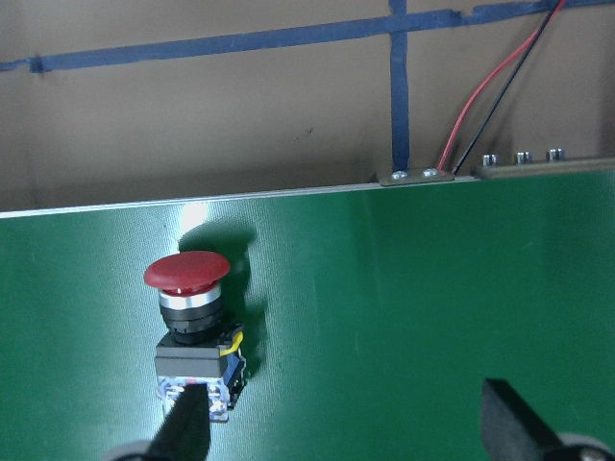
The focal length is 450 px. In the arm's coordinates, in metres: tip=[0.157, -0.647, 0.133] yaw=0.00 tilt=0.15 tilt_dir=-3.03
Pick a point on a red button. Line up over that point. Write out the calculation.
Red button: pixel (188, 273)
Spot straight below the gripper: (353, 328)
Error right in the picture ≈ -0.074 m
Error up in the picture ≈ 0.033 m
Picture right, in the arm's axes = (cos(yaw), sin(yaw)) = (cos(0.00), sin(0.00)) = (1.000, 0.000)
Picture up, in the arm's axes = (-sin(yaw), cos(yaw)) = (0.000, 1.000)
Move = error right × picture right + error up × picture up = -0.074 × (1.000, 0.000) + 0.033 × (0.000, 1.000) = (-0.074, 0.033) m
Goal = tip + move = (0.157, -0.647) + (-0.074, 0.033) = (0.083, -0.614) m
Length of the move = √((-0.074)² + 0.033²) = 0.081 m
Lined up before moving (within 0.02 m)? 0.081 ≥ 0.02, so no
